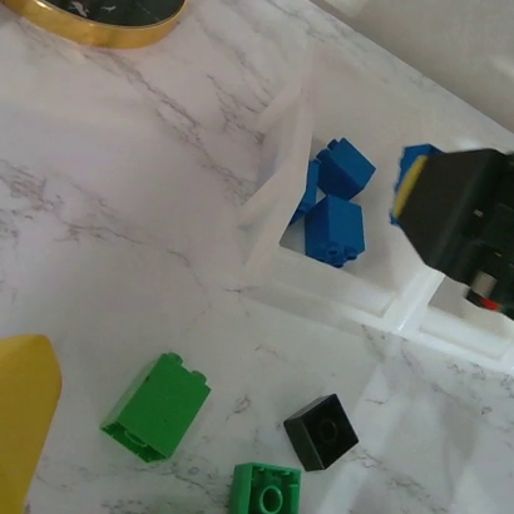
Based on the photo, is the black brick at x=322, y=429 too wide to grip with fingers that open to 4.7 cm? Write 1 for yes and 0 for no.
0
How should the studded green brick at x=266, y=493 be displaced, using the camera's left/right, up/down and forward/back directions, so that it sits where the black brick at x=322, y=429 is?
3.1 cm to the right, then 2.0 cm up, then 3.1 cm forward
